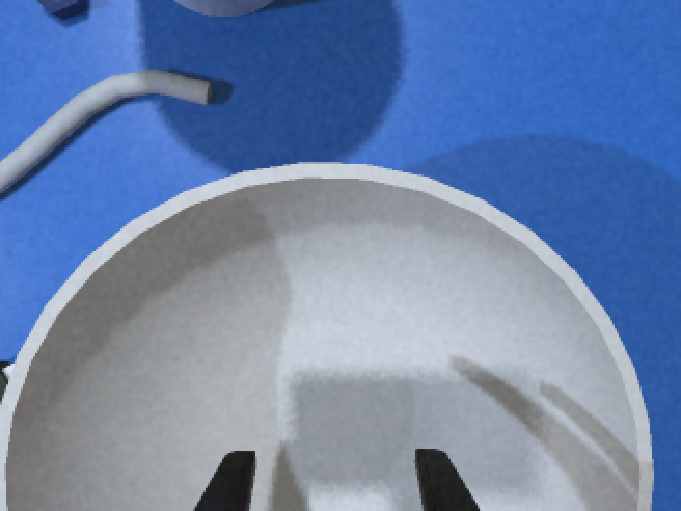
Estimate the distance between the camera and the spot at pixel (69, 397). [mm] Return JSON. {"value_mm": 137}
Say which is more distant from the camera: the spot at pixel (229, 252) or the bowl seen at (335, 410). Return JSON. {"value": "bowl seen at (335, 410)"}
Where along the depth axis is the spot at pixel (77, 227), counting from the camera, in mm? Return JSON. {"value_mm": 172}
